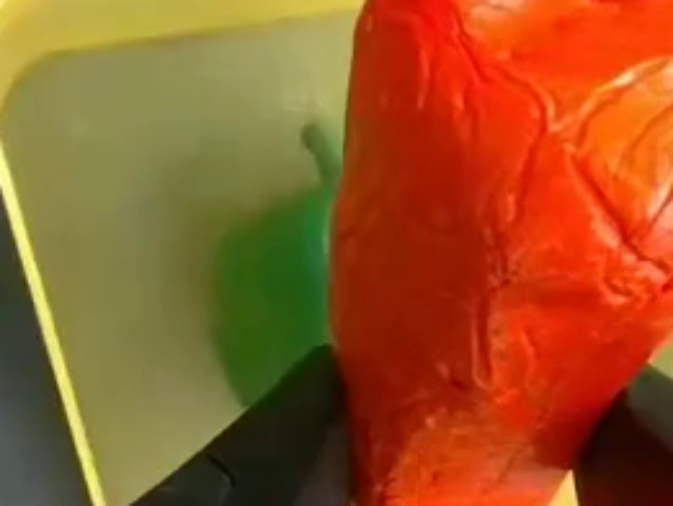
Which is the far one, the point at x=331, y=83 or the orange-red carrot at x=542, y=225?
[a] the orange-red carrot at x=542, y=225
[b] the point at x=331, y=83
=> [b] the point at x=331, y=83
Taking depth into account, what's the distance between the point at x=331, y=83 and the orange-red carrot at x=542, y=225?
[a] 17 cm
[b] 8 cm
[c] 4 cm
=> [a] 17 cm
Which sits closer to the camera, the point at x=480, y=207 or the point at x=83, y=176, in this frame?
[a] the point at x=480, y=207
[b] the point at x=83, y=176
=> [a] the point at x=480, y=207
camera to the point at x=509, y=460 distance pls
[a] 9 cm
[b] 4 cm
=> [a] 9 cm
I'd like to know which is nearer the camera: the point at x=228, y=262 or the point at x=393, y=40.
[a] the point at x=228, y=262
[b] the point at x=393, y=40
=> [b] the point at x=393, y=40
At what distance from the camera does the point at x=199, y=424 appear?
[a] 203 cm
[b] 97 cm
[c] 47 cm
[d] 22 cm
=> [d] 22 cm
